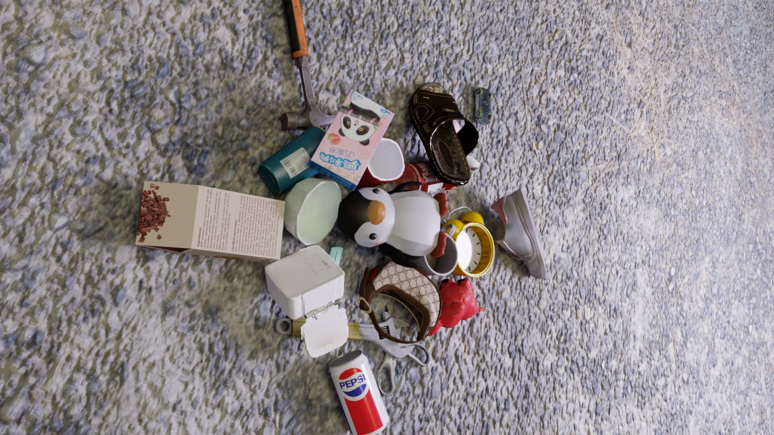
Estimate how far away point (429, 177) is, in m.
1.07
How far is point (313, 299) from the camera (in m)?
0.86
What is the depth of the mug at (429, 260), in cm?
108.5
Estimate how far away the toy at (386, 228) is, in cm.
99.0
